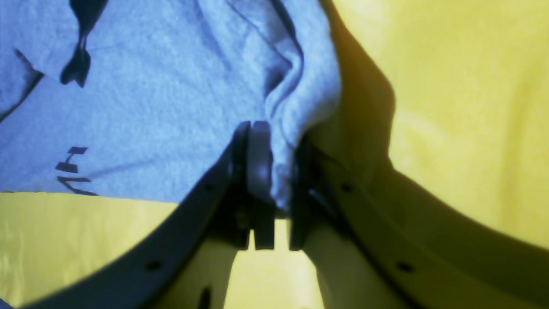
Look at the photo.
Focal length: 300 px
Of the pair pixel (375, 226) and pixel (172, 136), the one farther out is pixel (172, 136).
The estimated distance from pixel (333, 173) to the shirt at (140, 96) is 5.7 inches.
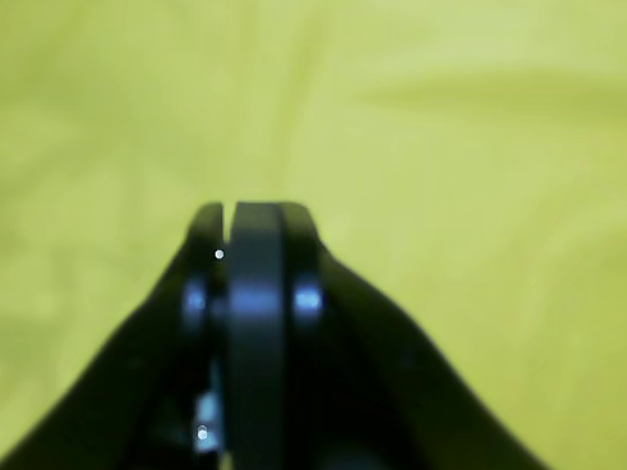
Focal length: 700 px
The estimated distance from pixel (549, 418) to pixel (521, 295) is 1.5 inches.
